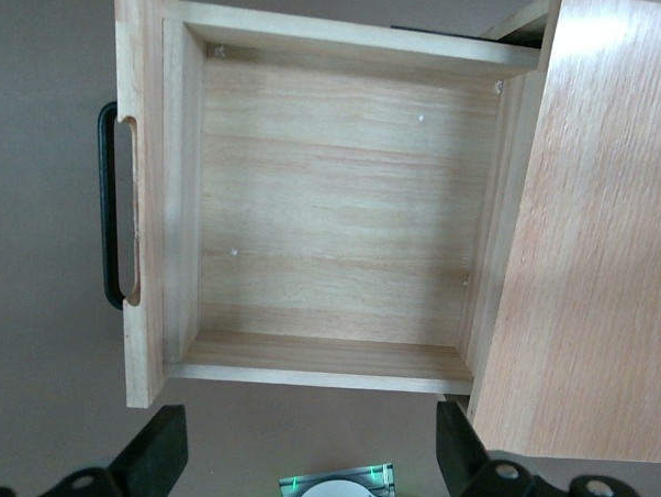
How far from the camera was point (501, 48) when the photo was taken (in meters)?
0.305

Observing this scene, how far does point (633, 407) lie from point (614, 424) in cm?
2.0

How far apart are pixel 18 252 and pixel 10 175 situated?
0.108 meters

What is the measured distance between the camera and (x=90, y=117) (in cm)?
57.1

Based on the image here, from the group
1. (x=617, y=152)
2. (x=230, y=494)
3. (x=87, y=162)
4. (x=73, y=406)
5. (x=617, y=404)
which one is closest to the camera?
(x=617, y=152)

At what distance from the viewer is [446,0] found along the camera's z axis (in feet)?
1.795

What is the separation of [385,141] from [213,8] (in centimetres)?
17.1

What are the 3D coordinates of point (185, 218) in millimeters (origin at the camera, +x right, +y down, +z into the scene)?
(-119, -25, 351)

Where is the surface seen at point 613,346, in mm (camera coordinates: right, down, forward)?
(214, 74, 314)

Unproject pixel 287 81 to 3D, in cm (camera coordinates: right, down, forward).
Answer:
(-3.7, -14.2, 36.6)

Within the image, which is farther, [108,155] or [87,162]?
[87,162]

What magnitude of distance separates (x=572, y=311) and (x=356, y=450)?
522 millimetres

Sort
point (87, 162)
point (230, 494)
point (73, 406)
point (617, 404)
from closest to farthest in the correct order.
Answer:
1. point (617, 404)
2. point (87, 162)
3. point (73, 406)
4. point (230, 494)

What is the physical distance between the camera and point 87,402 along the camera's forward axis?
676mm

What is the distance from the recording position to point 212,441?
27.63 inches

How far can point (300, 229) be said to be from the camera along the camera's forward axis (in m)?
0.401

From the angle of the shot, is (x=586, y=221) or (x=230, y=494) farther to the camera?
(x=230, y=494)

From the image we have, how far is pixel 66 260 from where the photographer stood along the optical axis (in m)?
0.618

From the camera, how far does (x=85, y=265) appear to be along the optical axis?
621 mm

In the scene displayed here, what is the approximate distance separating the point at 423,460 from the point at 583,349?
0.503m

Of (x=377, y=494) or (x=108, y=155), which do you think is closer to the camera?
(x=108, y=155)

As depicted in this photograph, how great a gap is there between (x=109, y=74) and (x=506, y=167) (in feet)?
1.664

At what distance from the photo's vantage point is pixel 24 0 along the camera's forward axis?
0.536 meters
